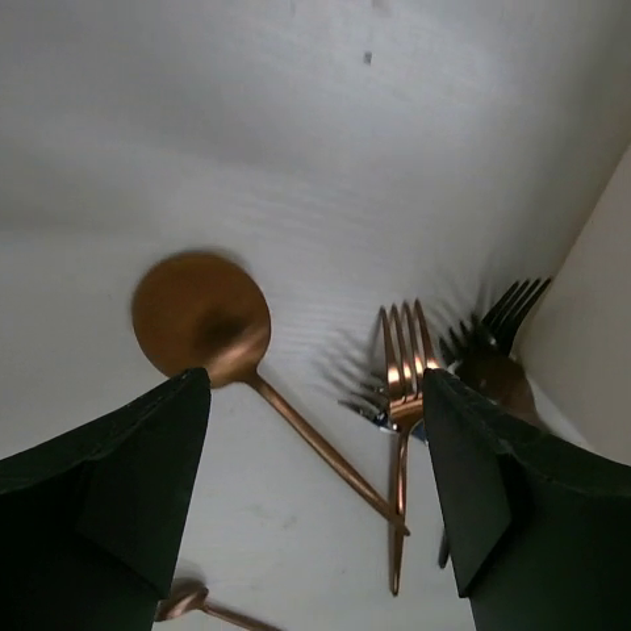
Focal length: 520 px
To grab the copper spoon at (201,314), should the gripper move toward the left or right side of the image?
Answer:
left
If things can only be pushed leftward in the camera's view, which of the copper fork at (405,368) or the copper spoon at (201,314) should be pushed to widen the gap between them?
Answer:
the copper spoon
